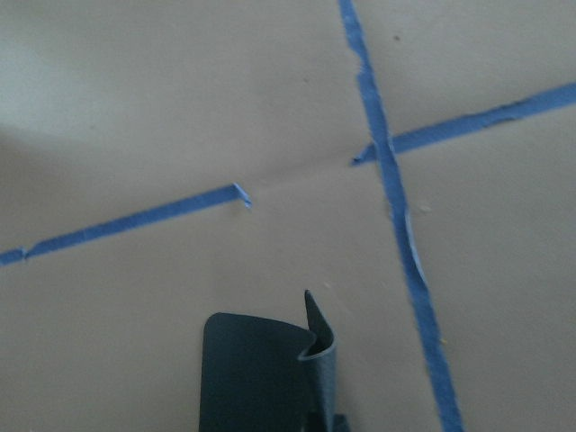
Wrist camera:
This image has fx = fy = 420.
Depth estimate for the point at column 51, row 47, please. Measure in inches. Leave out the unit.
12.7
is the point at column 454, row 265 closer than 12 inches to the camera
Yep.
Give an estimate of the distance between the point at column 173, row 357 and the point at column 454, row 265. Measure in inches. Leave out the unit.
6.7
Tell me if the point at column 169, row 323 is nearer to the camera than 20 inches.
Yep.
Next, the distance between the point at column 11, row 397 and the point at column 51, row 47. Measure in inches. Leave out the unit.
10.3
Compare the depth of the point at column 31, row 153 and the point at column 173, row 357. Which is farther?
point at column 31, row 153
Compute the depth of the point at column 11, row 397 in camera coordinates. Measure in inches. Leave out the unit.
11.5
